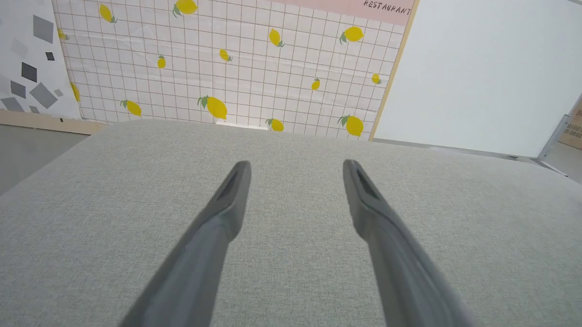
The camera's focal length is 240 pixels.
Query: The spot at pixel x=357, y=152 and the spot at pixel x=353, y=188: which is further from the camera?
Result: spot at pixel x=357, y=152
Query: Camera-to-spot at pixel x=347, y=299 range (cm)? Digits only.
Result: 21
Query: Which of the spot at pixel x=292, y=113 and the spot at pixel x=349, y=265 is at the greater distance from the camera?
Result: spot at pixel x=292, y=113
Query: is the spot at pixel x=521, y=246 behind the spot at pixel x=547, y=152 depth-wise
(Y/N)
Result: N
Query: what is distance between the spot at pixel x=292, y=113 and the spot at pixel x=547, y=152
(in cm) Digits only.
Result: 155
